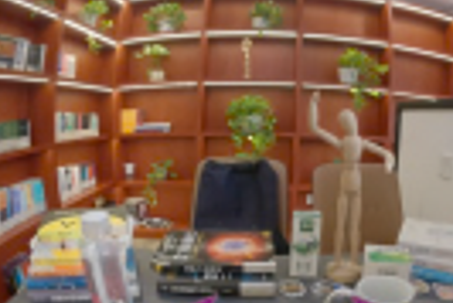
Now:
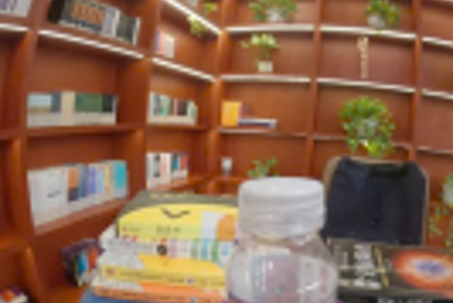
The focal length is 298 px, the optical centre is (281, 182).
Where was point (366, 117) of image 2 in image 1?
[249, 114]
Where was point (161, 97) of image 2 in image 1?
[67, 114]
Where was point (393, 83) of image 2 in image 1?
[276, 79]
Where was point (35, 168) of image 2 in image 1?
out of view
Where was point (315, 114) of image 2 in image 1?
[203, 115]
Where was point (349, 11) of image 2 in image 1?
[235, 15]
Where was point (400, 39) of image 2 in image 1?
[282, 37]
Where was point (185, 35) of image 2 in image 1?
[85, 53]
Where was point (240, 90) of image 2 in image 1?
[136, 98]
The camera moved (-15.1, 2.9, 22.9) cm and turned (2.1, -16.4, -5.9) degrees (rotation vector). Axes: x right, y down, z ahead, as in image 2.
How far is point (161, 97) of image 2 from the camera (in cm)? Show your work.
In image 1: (67, 114)
Lens distortion: too large to triangulate
Depth ~ 193.3 cm
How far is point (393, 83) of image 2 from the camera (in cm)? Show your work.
In image 1: (276, 79)
Lens distortion: too large to triangulate
Depth ~ 206.1 cm
